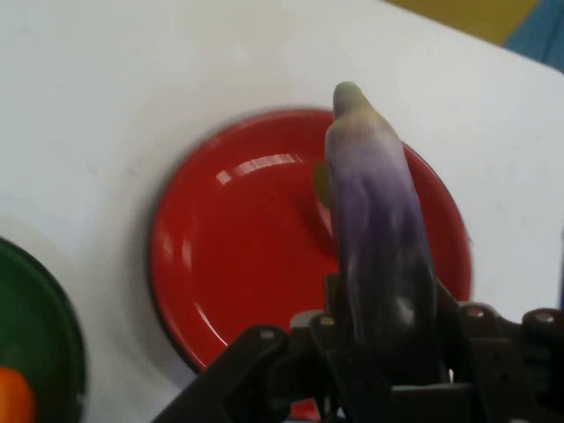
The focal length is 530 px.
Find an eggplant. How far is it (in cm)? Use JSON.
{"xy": [380, 239], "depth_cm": 14.8}
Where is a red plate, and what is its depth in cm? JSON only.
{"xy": [239, 263], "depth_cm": 40.4}
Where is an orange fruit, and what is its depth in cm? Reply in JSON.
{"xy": [14, 397], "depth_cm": 30.9}
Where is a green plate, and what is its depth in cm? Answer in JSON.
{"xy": [35, 345], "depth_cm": 34.5}
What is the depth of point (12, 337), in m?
0.349
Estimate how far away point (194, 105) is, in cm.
45.3
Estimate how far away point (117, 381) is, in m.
0.359
